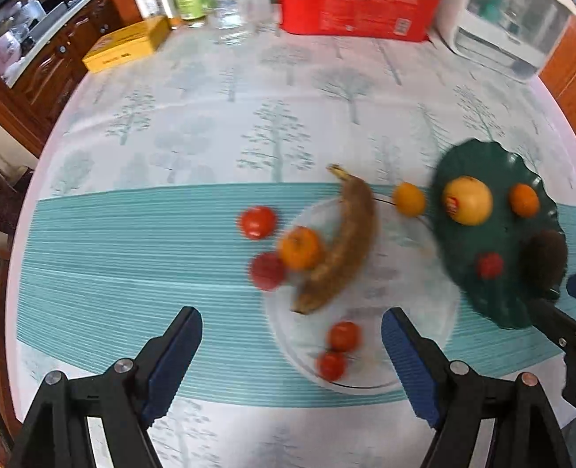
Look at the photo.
Pixel (175, 443) is at a depth of 0.204m.
Seen from the camera, pixel (213, 291) lies at a depth of 0.258m.
The camera depth at pixel (184, 254) is 0.271m.
The camera sees pixel (142, 185) at a depth of 0.301m.
Measured from the camera, pixel (242, 267) is 0.265m away.
Pixel (102, 259) appears at a camera distance of 0.271m.
